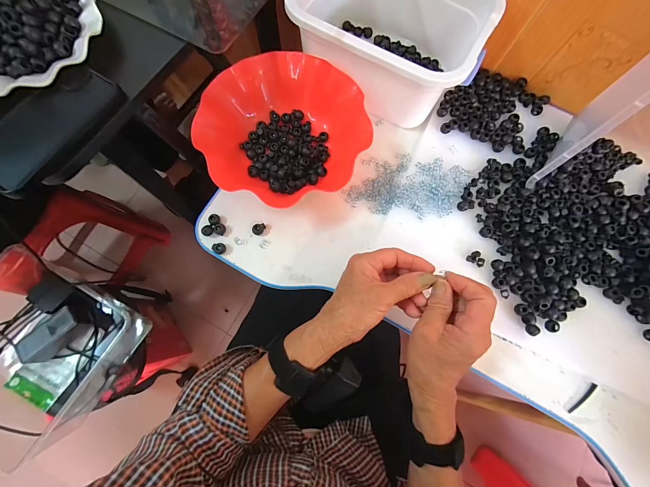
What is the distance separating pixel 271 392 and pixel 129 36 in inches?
19.32

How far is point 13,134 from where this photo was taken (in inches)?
12.18

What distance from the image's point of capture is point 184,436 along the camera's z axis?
27.8 cm

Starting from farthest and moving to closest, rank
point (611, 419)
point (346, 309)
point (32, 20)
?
point (611, 419)
point (32, 20)
point (346, 309)

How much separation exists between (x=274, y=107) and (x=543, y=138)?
0.413 meters

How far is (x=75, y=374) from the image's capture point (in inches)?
24.45

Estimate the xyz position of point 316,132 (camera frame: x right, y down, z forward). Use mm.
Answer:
(-12, -171, 438)

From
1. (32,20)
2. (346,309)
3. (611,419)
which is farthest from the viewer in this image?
(611,419)

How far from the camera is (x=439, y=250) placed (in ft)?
1.297

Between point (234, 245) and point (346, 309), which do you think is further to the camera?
point (234, 245)

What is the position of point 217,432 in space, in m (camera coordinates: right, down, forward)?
(-0.106, 0.188, 0.281)

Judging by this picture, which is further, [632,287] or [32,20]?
[632,287]

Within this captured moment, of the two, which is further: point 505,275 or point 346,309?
point 505,275

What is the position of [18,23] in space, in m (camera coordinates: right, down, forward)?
(-0.332, -0.239, 0.304)

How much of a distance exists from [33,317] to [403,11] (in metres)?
0.941

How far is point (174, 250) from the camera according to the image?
3.352 ft

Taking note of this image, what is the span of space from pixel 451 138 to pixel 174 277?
0.967 metres

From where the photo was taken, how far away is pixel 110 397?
65.2 centimetres

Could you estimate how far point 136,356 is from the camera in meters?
0.657

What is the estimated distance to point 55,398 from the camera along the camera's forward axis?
2.001 feet

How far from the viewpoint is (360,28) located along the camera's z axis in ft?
1.603

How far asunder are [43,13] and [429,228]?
0.527 metres

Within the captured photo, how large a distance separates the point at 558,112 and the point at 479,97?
0.133 metres
